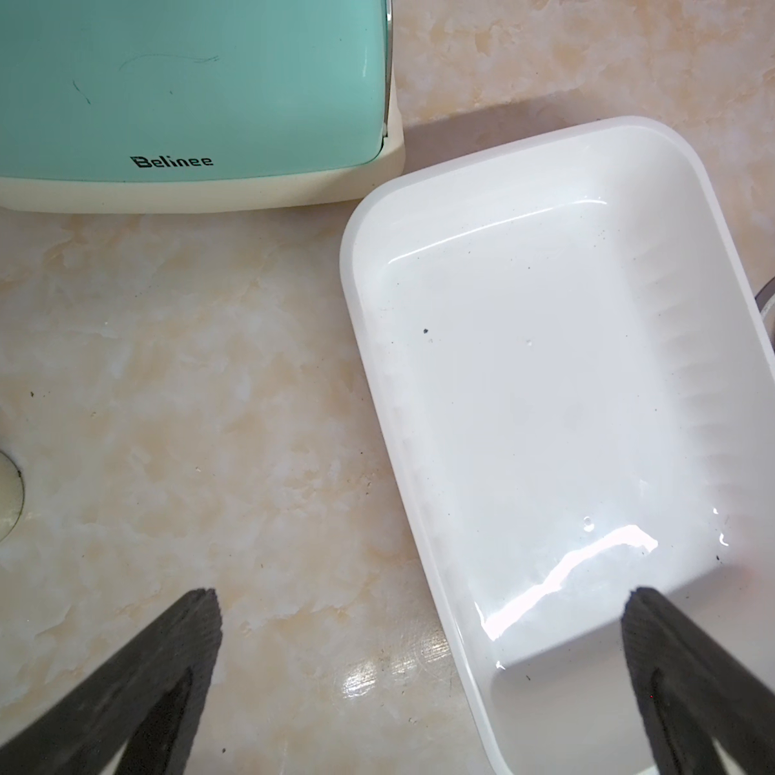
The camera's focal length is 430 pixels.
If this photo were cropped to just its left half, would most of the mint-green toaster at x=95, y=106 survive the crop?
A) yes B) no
A
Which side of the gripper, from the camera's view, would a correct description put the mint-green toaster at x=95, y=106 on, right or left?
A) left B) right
A
